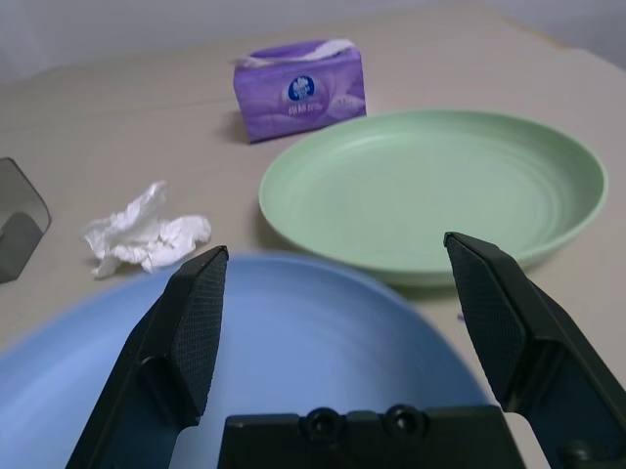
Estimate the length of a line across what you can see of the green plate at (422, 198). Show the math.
Real size ≈ 18.1 cm
Edges: (259, 198), (604, 198)
Size in the image = 604 - 259 = 345 px
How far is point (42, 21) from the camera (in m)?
0.890
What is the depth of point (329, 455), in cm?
5.7
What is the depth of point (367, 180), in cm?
27.4
